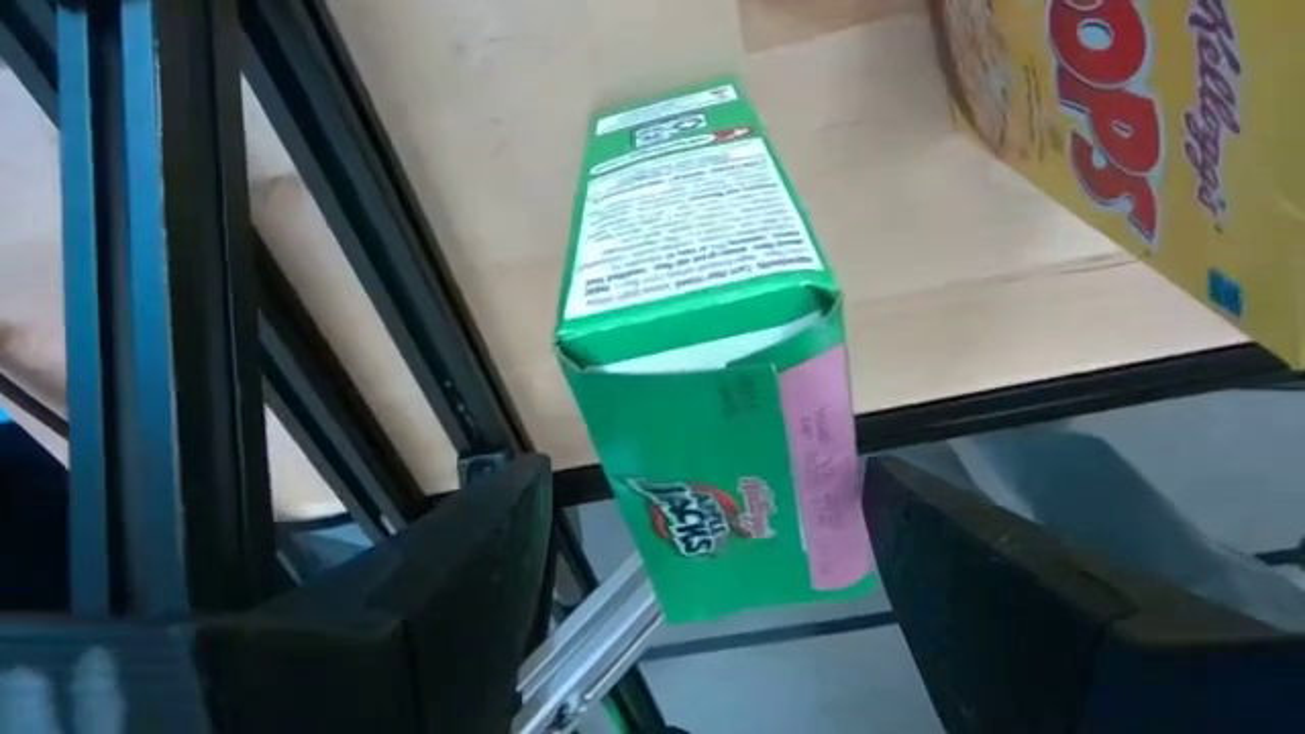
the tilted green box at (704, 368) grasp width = 4 cm
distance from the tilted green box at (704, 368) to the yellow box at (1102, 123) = 9 cm
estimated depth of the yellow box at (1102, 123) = 12 cm
